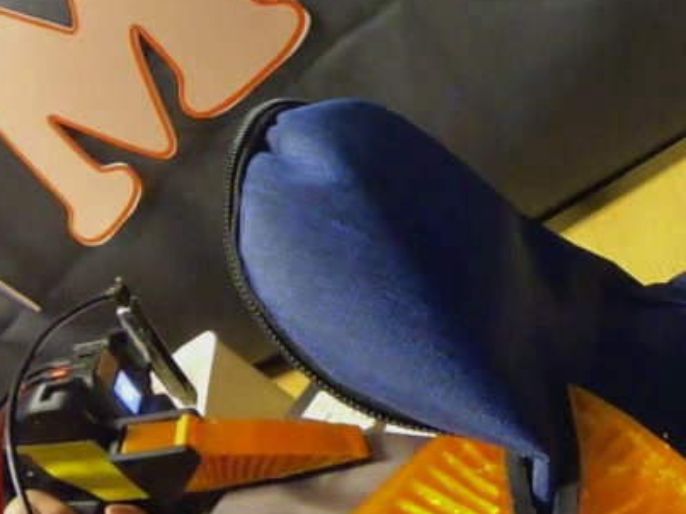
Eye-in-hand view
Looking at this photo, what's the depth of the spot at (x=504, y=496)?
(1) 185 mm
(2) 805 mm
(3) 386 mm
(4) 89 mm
(4) 89 mm
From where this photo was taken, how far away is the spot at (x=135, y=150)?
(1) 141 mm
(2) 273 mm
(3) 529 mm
(3) 529 mm
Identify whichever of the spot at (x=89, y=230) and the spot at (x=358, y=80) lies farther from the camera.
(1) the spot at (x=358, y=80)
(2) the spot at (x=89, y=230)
(2) the spot at (x=89, y=230)
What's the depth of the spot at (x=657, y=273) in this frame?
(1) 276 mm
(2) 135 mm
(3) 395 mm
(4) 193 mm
(3) 395 mm
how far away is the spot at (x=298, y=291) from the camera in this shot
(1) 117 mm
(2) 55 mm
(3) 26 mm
(1) 117 mm
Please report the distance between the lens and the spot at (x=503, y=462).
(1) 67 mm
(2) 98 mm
(2) 98 mm
